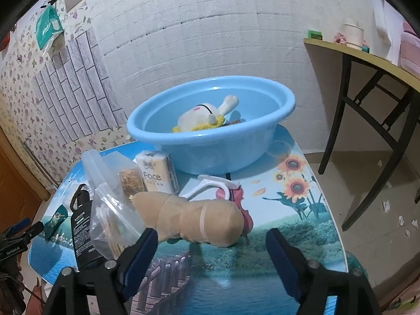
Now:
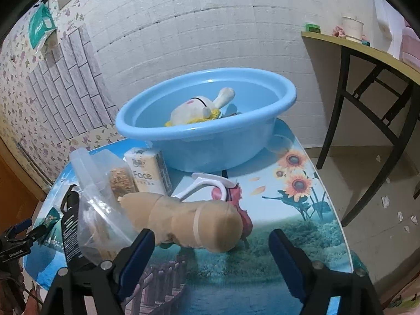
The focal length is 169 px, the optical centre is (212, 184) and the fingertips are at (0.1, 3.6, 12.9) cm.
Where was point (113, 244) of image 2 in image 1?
[123, 239]
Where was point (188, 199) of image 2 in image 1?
[194, 199]
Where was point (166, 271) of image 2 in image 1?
[173, 264]
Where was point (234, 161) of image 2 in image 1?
[237, 165]
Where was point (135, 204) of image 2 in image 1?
[146, 202]
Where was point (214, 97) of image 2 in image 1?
[219, 104]
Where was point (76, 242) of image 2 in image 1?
[87, 238]
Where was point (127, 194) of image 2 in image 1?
[137, 193]
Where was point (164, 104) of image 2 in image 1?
[172, 110]
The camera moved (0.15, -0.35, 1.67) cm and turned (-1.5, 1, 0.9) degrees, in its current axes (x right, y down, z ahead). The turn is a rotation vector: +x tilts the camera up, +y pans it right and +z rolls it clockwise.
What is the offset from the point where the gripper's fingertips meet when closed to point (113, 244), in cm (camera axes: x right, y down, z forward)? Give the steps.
Same point in image 1: (123, 239)
Lens distortion: too large to triangulate
Depth ~ 13.0 cm
Right of the camera ~ -9.1 cm
Down from the camera ~ 5.6 cm
Offset = (right, down, depth) - fingertips = (-9.1, 5.6, 13.0) - (0.1, 3.6, 12.9) = (-9.2, 2.0, 0.1) cm
Would the fingertips close on that exact spot? no
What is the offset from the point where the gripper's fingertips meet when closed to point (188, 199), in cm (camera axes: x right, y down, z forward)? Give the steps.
Same point in image 1: (194, 199)
Lens distortion: small
Corrected for the turn = (194, 199) rotated by (1.5, -1, -0.9) degrees = (191, 195)
Disparity in y = 195 - 199 = -4 px, too small to triangulate
Depth ~ 20.0 cm
Right of the camera = (x - centre x) * depth / focal length = (188 - 212) * 20.0 / 169 = -2.8 cm
Down from the camera = (y - centre y) * depth / focal length = (199 - 184) * 20.0 / 169 = 1.8 cm
Offset = (right, down, depth) - fingertips = (-2.8, 1.8, 20.0) - (0.1, 3.6, 12.9) = (-2.9, -1.8, 7.1) cm
Would the fingertips close on that exact spot? no
